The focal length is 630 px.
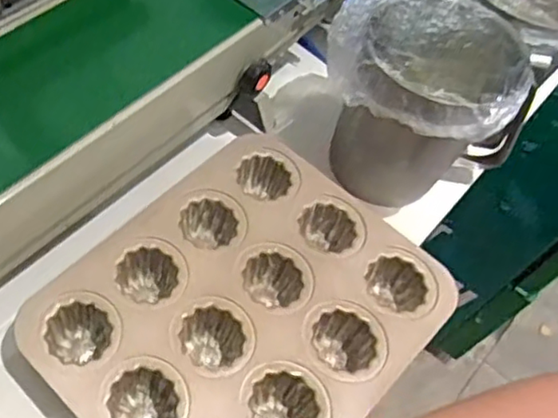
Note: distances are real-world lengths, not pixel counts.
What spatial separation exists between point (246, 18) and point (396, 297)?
0.30 meters

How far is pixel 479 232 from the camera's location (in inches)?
44.42

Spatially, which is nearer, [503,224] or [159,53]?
[159,53]

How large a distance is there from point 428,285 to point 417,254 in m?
0.03

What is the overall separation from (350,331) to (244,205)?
0.486ft

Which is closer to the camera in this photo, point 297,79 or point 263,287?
point 263,287

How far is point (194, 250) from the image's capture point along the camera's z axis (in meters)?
0.56

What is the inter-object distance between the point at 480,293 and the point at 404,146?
65.6cm

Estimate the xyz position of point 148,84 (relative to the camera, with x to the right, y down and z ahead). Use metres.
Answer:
(-0.141, -0.134, 0.664)

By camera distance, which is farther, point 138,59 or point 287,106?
point 287,106

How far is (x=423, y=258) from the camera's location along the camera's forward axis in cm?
59.9

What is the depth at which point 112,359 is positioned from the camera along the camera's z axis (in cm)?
49.3

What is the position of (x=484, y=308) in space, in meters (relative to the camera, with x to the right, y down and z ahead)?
(0.364, 0.181, 1.248)

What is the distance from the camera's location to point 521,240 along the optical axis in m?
1.11

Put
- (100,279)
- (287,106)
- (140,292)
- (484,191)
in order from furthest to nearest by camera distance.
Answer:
(484,191) → (287,106) → (140,292) → (100,279)

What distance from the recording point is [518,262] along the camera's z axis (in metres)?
1.15

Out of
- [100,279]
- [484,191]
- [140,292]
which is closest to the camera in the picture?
[100,279]

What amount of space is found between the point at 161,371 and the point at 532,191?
0.71 metres

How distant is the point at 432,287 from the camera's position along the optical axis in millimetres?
587

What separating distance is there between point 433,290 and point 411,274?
32 mm

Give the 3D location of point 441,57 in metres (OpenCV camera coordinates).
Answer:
(0.137, -0.132, 0.582)

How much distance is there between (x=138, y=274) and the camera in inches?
22.77

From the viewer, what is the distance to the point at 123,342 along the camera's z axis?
50.1 centimetres
